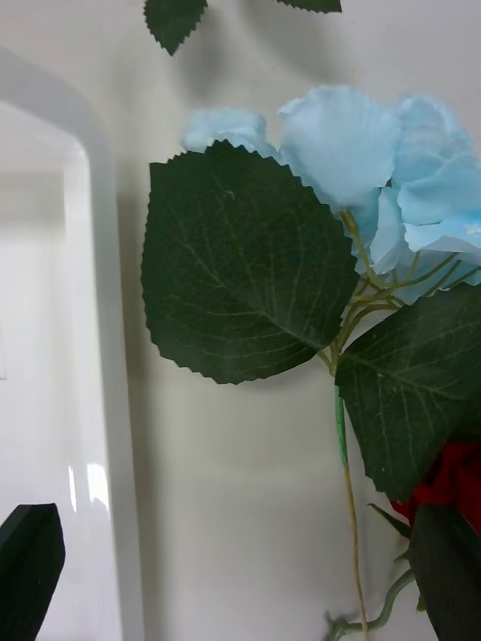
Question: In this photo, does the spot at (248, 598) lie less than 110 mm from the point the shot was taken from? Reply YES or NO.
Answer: NO

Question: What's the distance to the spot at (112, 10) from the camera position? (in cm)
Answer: about 18.7 cm

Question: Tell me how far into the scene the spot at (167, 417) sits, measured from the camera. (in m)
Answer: about 0.217 m

